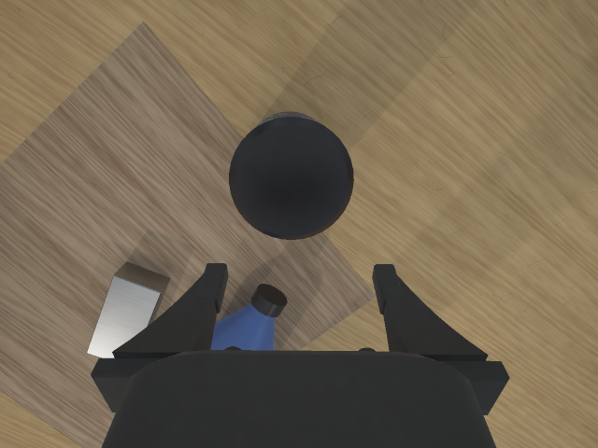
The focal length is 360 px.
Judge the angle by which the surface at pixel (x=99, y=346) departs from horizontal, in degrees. About 0°.
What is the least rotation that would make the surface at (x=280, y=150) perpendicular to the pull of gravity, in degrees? About 0°.
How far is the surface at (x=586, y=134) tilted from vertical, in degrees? About 90°.
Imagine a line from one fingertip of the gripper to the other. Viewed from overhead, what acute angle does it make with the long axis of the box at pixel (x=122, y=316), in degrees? About 65°.
